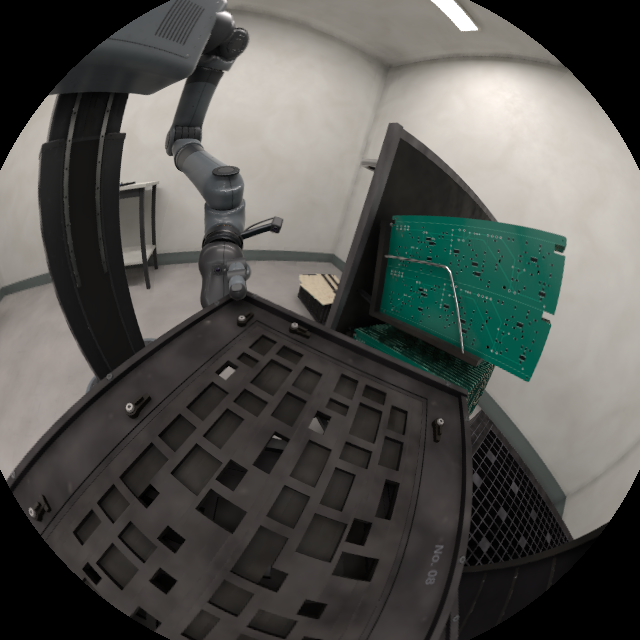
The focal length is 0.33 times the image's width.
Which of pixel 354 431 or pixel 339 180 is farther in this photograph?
pixel 339 180

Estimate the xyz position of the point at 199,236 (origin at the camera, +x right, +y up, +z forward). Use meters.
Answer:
(-1.114, 0.772, 1.646)

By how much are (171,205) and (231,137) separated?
0.775 meters

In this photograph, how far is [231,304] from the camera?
0.205 m

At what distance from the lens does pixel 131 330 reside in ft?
1.524

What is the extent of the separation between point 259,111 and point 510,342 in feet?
7.132

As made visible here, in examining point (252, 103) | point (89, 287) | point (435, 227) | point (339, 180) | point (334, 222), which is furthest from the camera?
point (334, 222)

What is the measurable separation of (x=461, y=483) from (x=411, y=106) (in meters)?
2.452

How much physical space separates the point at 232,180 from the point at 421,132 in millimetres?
1939

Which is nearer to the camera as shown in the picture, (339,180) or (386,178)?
(386,178)

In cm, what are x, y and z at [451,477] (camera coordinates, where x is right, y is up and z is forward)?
(9.5, -11.3, 10.3)

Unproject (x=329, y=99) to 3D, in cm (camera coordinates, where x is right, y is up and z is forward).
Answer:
(9.1, 211.4, 125.0)

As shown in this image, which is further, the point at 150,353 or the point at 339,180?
the point at 339,180

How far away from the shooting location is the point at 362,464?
114 millimetres

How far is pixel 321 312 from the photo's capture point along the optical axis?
1406mm

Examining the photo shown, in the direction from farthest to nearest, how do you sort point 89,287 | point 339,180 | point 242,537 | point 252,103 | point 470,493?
1. point 339,180
2. point 252,103
3. point 89,287
4. point 470,493
5. point 242,537

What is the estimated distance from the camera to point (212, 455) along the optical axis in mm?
92

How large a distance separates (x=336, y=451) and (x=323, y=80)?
2.530 metres

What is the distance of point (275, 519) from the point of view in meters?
0.075

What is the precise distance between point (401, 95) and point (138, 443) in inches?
106.10

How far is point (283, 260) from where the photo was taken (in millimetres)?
2239

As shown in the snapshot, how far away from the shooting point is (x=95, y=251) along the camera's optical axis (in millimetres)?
273

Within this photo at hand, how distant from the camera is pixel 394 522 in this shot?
0.257 feet
